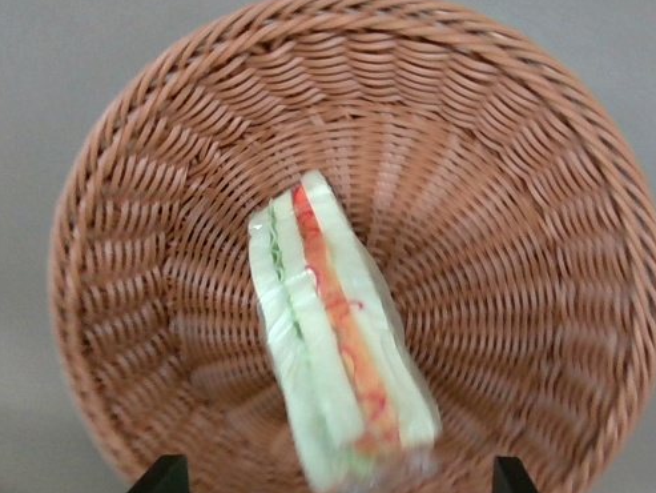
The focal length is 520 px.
(1) To put the sandwich where the basket seen at (526,172) is, should it go right or left in the photo?
Solution: right
(2) In the wrist camera image, which vertical direction is the sandwich from the basket seen at (526,172)? Reply with down or up.
Solution: down
